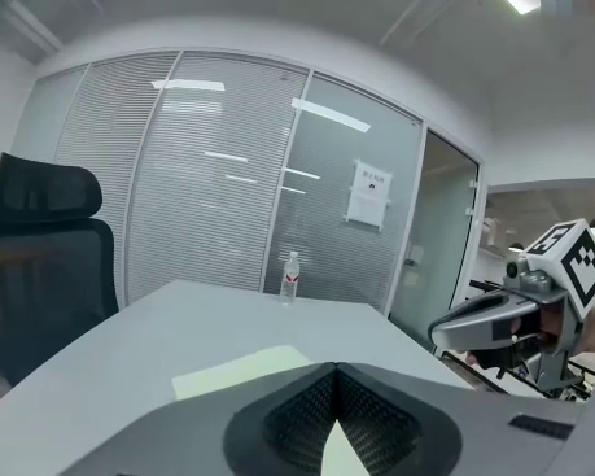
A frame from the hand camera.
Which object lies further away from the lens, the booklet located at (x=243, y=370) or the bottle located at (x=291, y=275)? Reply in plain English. Of the booklet located at (x=243, y=370) and the bottle located at (x=291, y=275), the one with the larger depth is the bottle.
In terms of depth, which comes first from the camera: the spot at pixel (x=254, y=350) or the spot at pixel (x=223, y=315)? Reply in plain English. The spot at pixel (x=254, y=350) and the spot at pixel (x=223, y=315) differ in depth, and the closer of them is the spot at pixel (x=254, y=350).
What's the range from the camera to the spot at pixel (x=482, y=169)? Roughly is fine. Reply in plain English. The camera is separated from the spot at pixel (x=482, y=169) by 1.6 meters.
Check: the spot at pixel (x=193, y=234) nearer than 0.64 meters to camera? nope
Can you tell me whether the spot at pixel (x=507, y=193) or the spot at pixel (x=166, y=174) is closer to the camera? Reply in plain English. Of the spot at pixel (x=507, y=193) and the spot at pixel (x=166, y=174), the shallower in depth is the spot at pixel (x=166, y=174).
